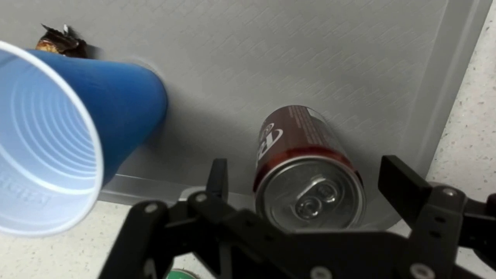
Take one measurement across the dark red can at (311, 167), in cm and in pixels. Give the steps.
True span ≈ 4.7 cm
Edge pixels: (256, 170), (352, 165)
Span in pixels = √((352 - 256)² + (170 - 165)²) = 96 px
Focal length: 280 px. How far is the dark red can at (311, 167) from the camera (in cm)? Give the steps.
Depth = focal length · true span / span in pixels = 280 · 4.7 / 96 = 13.7 cm
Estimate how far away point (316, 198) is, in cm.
13.9
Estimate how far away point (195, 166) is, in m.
0.252
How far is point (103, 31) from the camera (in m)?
0.221
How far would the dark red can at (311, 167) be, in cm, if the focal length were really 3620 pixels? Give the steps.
Depth = focal length · true span / span in pixels = 3620 · 4.7 / 96 = 177.2 cm
